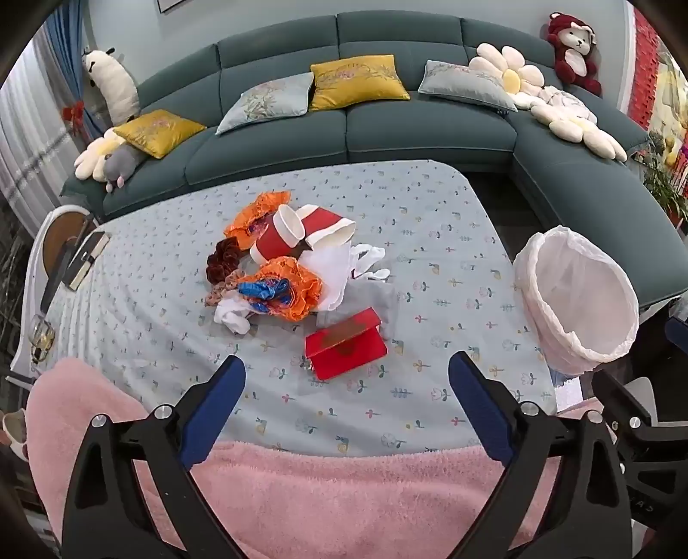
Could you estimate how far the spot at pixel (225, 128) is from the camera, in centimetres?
94 centimetres
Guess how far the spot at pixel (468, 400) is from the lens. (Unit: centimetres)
9 centimetres
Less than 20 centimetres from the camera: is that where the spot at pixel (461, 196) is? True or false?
False
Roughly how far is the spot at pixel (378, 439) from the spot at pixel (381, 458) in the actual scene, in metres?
0.02 metres
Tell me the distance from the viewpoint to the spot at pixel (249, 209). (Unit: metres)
0.49 metres
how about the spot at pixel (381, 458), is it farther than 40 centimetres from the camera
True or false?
False
